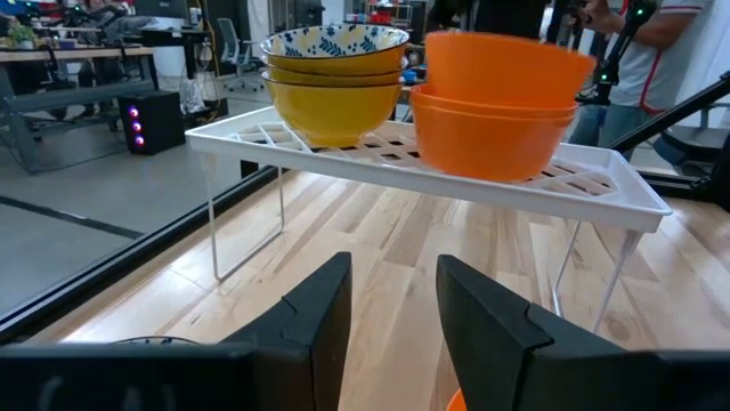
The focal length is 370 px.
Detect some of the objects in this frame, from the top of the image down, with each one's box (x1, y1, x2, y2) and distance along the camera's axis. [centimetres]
- office chair: [218, 18, 263, 91], 427.9 cm
- yellow patterned bowl: [260, 24, 408, 75], 30.9 cm
- potted plant: [8, 24, 35, 49], 217.7 cm
- yellow patterned bowl: [262, 56, 408, 87], 27.9 cm
- yellow patterned bowl: [262, 72, 402, 147], 28.7 cm
- black computer tower: [117, 90, 185, 155], 311.4 cm
- white metal shelf rack: [186, 107, 672, 331], 27.0 cm
- wooden workbench: [35, 171, 730, 411], 39.6 cm

